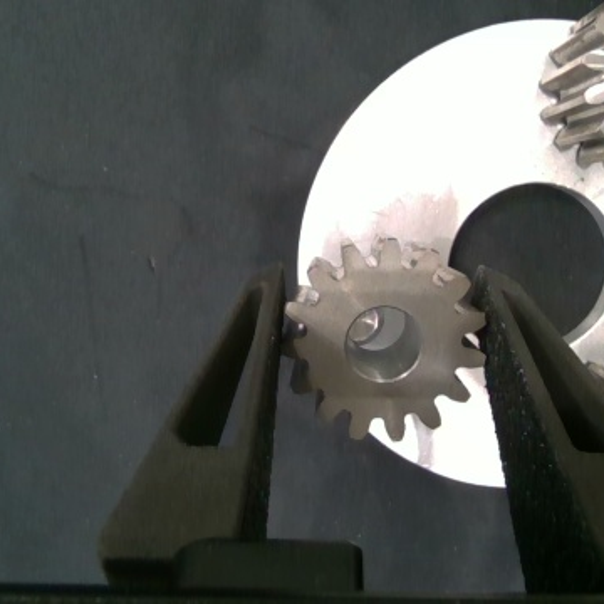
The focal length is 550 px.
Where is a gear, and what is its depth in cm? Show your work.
Position in the image: (359, 369)
Edge pixels: (385, 239), (385, 426)
Size in the image = 426 - 239 = 187 px
Real size ≈ 3.9 cm
Depth = focal length × real size / size in the image = 550 × 3.9 / 187 = 11.5 cm
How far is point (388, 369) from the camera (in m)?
0.116
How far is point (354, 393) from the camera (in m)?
0.112
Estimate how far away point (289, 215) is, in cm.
16.3
